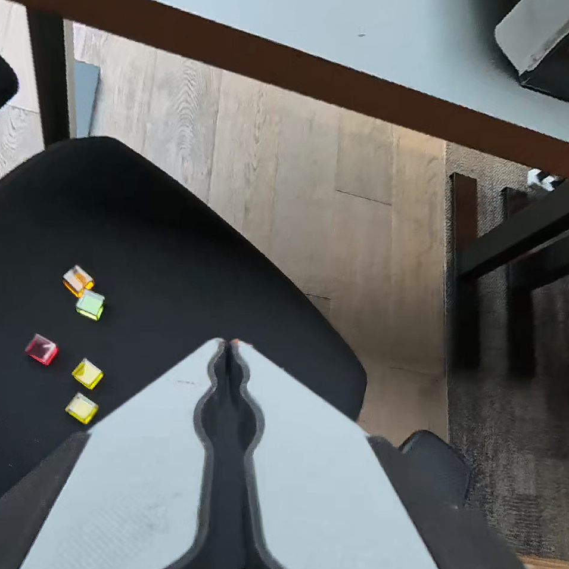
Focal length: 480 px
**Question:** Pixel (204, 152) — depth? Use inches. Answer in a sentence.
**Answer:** The estimated depth of pixel (204, 152) from the camera is 49.1in.

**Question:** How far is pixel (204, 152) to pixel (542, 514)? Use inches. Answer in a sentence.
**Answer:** The distance from pixel (204, 152) to pixel (542, 514) is 49.4in.

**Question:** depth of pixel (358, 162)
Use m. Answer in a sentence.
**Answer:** In camera coordinates, pixel (358, 162) has a depth of 1.413m.

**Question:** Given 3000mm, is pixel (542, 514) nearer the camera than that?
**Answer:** Yes

